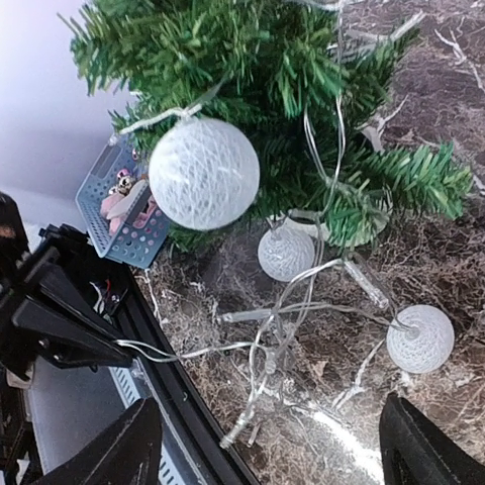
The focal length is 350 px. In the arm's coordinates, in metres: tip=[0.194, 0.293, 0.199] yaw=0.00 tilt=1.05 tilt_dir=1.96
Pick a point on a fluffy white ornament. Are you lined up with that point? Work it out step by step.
Fluffy white ornament: at (286, 250)
Going straight down, the gripper lands at: (409, 405)
Offset right in the image: about -0.071 m
Offset up in the image: about 0.130 m
Image right, in the arm's axes = (cos(yaw), sin(yaw)) = (cos(0.00), sin(0.00)) = (1.000, 0.000)
Image up, in the arm's axes = (-sin(yaw), cos(yaw)) = (0.000, 1.000)
Move = offset right * image right + offset up * image up = -0.071 * (1.000, 0.000) + 0.130 * (0.000, 1.000) = (-0.071, 0.130) m
Target = tip + move = (0.194, 0.293) + (-0.071, 0.130) = (0.123, 0.423) m
Distance to move = sqrt((-0.071)^2 + 0.130^2) = 0.148 m
Lined up (within 0.02 m)? 0.148 >= 0.02, so no
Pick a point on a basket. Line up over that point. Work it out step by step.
Basket: at (135, 243)
Going straight down, the gripper lands at: (409, 405)
Offset right in the image: about -0.332 m
Offset up in the image: about 0.224 m
Image right, in the arm's axes = (cos(yaw), sin(yaw)) = (cos(0.00), sin(0.00)) = (1.000, 0.000)
Image up, in the arm's axes = (-sin(yaw), cos(yaw)) = (0.000, 1.000)
Move = offset right * image right + offset up * image up = -0.332 * (1.000, 0.000) + 0.224 * (0.000, 1.000) = (-0.332, 0.224) m
Target = tip + move = (0.194, 0.293) + (-0.332, 0.224) = (-0.138, 0.517) m
Distance to move = sqrt((-0.332)^2 + 0.224^2) = 0.400 m
Already lined up (within 0.02 m)? 0.400 >= 0.02, so no
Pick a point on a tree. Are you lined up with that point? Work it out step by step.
Tree: at (165, 50)
Going straight down, the gripper lands at: (409, 405)
Offset right in the image: about -0.018 m
Offset up in the image: about 0.135 m
Image right, in the arm's axes = (cos(yaw), sin(yaw)) = (cos(0.00), sin(0.00)) = (1.000, 0.000)
Image up, in the arm's axes = (-sin(yaw), cos(yaw)) = (0.000, 1.000)
Move = offset right * image right + offset up * image up = -0.018 * (1.000, 0.000) + 0.135 * (0.000, 1.000) = (-0.018, 0.135) m
Target = tip + move = (0.194, 0.293) + (-0.018, 0.135) = (0.176, 0.428) m
Distance to move = sqrt((-0.018)^2 + 0.135^2) = 0.136 m
Lined up (within 0.02 m)? 0.136 >= 0.02, so no
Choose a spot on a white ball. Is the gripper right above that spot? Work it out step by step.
White ball: at (203, 167)
Going straight down, the gripper lands at: (409, 405)
Offset right in the image: about -0.019 m
Offset up in the image: about 0.090 m
Image right, in the arm's axes = (cos(yaw), sin(yaw)) = (cos(0.00), sin(0.00)) = (1.000, 0.000)
Image up, in the arm's axes = (-sin(yaw), cos(yaw)) = (0.000, 1.000)
Move = offset right * image right + offset up * image up = -0.019 * (1.000, 0.000) + 0.090 * (0.000, 1.000) = (-0.019, 0.090) m
Target = tip + move = (0.194, 0.293) + (-0.019, 0.090) = (0.175, 0.383) m
Distance to move = sqrt((-0.019)^2 + 0.090^2) = 0.092 m
Lined up (within 0.02 m)? 0.092 >= 0.02, so no
